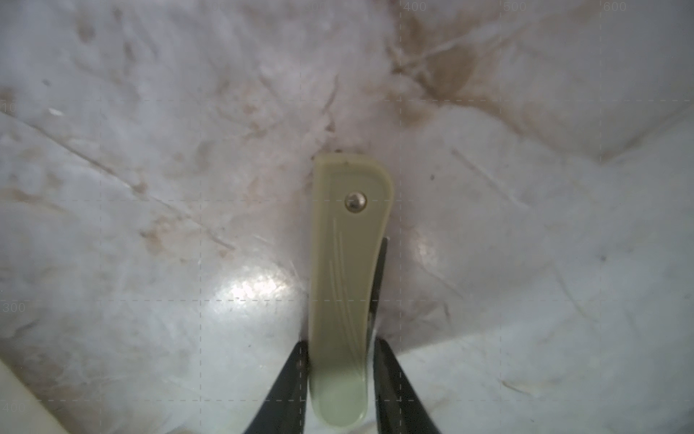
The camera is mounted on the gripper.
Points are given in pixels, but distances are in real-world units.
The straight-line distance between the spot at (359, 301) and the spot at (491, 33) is 3.0 inches.
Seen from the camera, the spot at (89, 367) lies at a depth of 4.0 inches.
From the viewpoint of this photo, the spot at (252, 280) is 3.3 inches away.
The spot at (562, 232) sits 3.0 inches from the camera.
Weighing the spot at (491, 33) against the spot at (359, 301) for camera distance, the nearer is the spot at (491, 33).
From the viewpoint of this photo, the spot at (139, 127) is 2.6 inches away.
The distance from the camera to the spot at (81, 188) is 2.9 inches.
